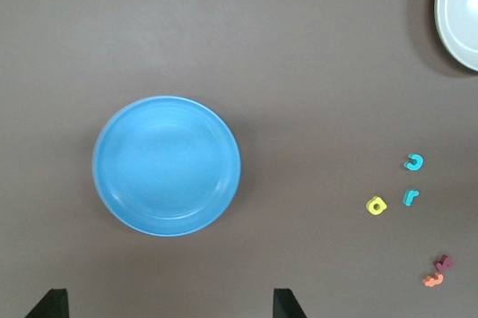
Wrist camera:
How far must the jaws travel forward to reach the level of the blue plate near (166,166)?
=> 33.1 centimeters or so.
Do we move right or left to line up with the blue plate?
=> My answer: left.
